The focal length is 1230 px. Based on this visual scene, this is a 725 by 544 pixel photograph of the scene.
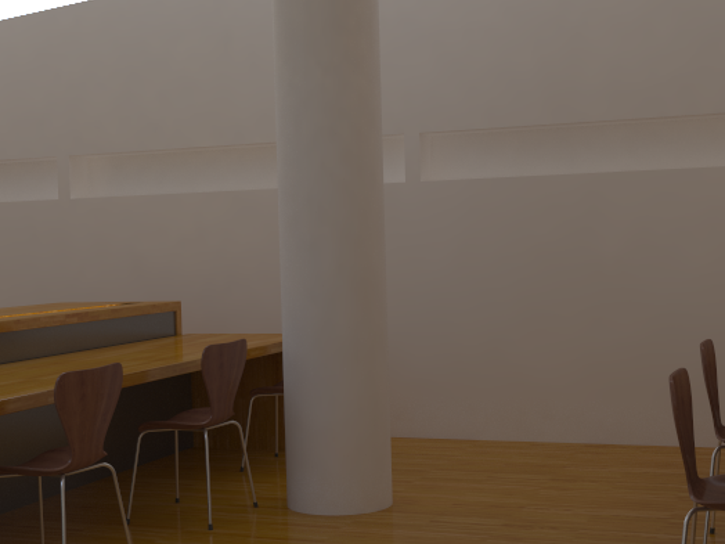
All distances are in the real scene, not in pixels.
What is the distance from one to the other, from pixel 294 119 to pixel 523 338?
7.20 feet

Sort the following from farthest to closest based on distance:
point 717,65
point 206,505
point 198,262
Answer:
point 198,262 → point 717,65 → point 206,505

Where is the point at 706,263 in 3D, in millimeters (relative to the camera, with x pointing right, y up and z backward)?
(1690, 40, -6119)

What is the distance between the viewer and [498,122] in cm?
645

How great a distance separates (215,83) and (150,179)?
0.79 m

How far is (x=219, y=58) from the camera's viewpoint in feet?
22.9

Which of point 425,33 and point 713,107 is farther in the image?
point 425,33

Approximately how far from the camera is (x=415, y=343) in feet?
21.8

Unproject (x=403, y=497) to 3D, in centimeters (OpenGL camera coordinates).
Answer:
(17, -94, -509)

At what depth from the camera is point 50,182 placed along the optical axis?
7634 mm

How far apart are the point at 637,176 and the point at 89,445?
3416 millimetres

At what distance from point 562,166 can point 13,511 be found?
10.9 feet

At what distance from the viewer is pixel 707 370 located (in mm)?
4158

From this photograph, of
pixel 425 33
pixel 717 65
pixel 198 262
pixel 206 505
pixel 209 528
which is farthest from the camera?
pixel 198 262

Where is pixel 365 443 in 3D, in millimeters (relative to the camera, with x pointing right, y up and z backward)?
(13, -672, -4805)

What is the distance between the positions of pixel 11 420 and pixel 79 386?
1.40 metres

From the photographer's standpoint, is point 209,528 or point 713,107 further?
point 713,107

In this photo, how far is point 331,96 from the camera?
15.6 ft

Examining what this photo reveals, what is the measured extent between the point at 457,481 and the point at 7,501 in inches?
75.8

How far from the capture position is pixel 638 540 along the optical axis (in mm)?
4285

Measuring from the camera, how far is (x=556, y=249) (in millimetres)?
6362

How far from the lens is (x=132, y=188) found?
7.44 meters
